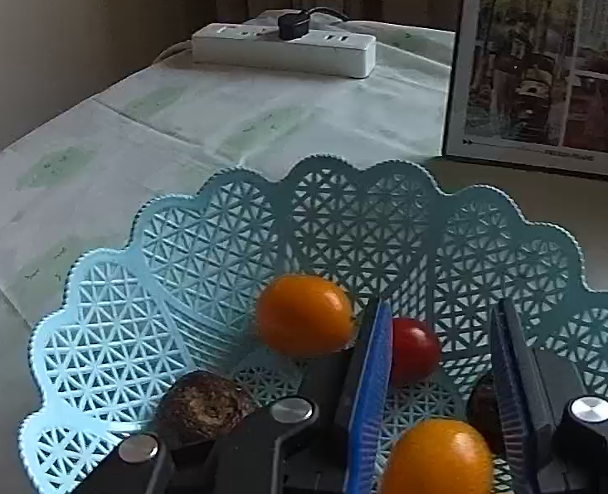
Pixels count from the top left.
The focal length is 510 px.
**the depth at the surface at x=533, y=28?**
28.6 centimetres.

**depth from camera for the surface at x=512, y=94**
30.9 centimetres.

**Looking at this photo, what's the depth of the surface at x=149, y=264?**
22.0 centimetres.

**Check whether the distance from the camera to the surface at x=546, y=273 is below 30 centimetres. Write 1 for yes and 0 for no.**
1

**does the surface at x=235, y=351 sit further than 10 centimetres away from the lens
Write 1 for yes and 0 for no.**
1

